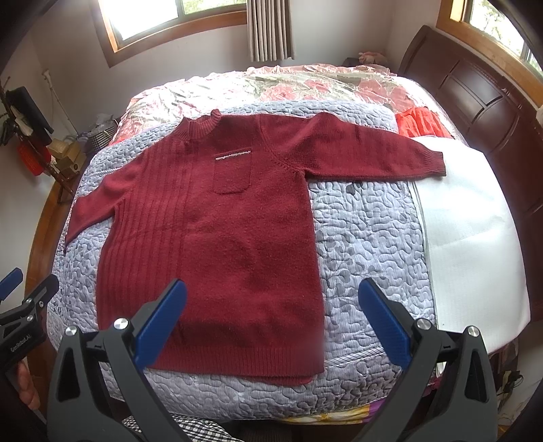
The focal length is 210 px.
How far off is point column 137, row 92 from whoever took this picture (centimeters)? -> 147 centimeters.
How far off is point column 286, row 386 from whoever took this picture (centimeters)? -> 28 centimeters.
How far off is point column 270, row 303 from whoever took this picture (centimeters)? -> 33 centimeters.
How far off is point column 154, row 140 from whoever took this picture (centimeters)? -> 53 centimeters.
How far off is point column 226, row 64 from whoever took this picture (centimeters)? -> 140 centimeters.
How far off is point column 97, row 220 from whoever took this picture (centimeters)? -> 42 centimeters.
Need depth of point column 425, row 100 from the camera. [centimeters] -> 71 centimeters.
